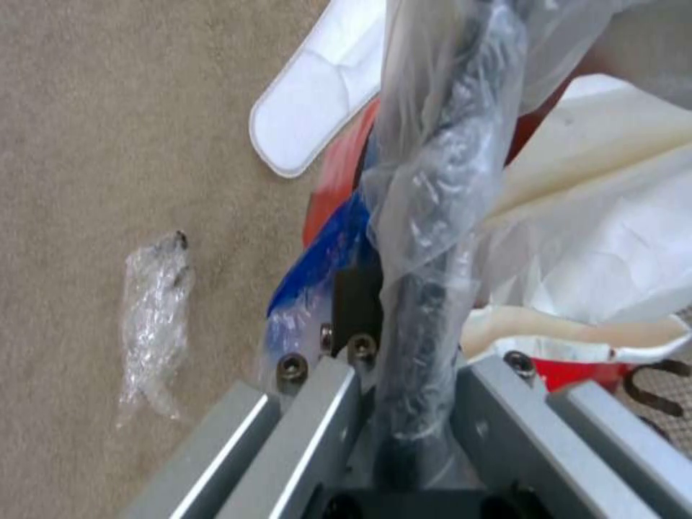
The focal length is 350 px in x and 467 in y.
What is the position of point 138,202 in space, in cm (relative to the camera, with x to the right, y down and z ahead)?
(-22.5, -4.4, 38.1)

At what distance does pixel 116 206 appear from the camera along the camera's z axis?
374 mm

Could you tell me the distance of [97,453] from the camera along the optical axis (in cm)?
35.0

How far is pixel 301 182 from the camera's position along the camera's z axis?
16.99 inches

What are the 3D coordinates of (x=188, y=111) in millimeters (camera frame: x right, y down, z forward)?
(-181, -126, 404)

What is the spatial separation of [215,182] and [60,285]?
0.564 feet

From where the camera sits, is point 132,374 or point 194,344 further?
point 194,344

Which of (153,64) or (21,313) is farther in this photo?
(153,64)

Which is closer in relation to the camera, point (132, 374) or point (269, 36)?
point (132, 374)

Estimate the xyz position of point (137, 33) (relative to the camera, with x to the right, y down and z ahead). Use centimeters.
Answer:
(-23.7, -19.0, 39.6)

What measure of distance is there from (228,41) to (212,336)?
0.266 metres

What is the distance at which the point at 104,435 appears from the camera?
1.158ft

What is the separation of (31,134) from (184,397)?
0.837 feet

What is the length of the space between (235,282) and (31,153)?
223mm

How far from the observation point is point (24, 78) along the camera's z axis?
0.357 meters

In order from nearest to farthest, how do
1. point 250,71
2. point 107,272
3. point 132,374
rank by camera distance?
point 132,374 < point 107,272 < point 250,71

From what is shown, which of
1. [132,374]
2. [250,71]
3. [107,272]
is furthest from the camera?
[250,71]

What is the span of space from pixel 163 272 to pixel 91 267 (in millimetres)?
76

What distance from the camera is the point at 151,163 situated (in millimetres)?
388

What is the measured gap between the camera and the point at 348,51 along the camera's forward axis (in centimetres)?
46.2

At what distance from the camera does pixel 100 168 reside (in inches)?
14.67

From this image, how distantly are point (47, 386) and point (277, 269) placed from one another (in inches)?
9.52

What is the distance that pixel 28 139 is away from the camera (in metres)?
0.353
